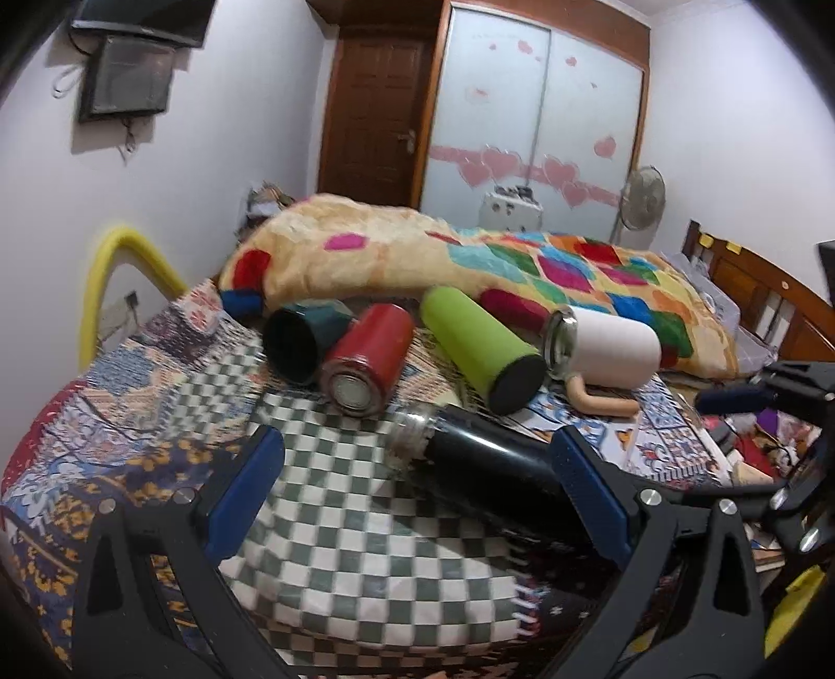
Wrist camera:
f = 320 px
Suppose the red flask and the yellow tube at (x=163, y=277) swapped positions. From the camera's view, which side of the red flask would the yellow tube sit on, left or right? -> right
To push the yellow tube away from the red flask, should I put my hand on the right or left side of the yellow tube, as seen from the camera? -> right
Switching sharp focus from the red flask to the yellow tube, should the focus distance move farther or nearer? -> farther
